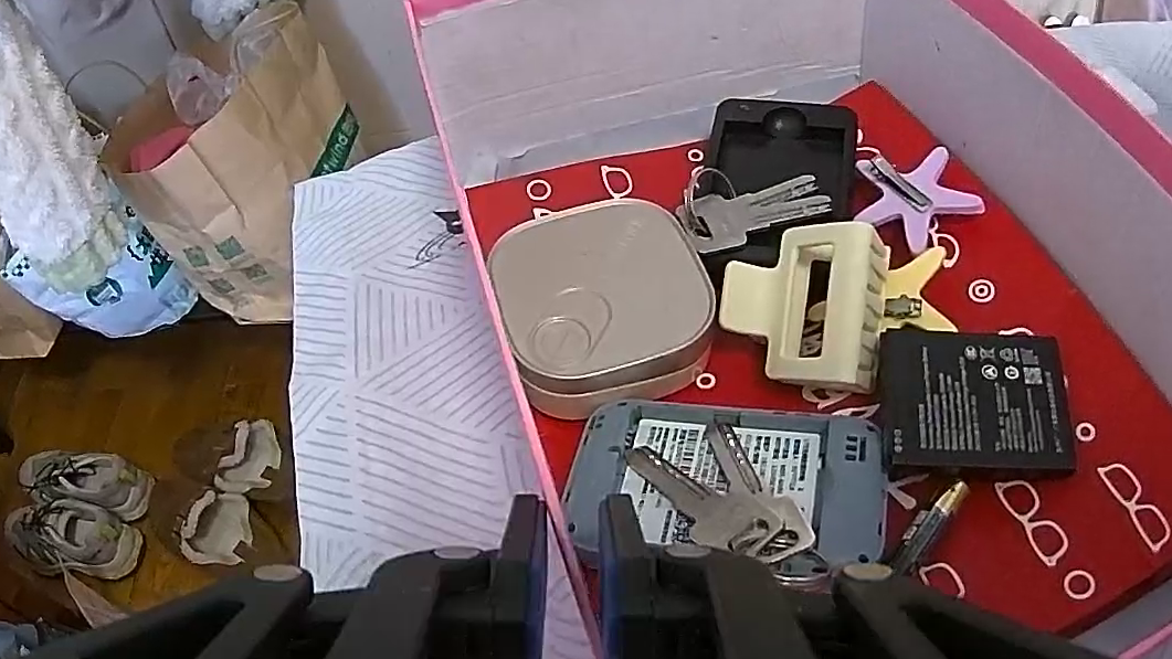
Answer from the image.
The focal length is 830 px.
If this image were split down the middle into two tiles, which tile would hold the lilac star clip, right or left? right
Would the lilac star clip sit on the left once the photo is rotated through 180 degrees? yes
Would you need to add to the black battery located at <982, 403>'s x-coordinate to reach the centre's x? no
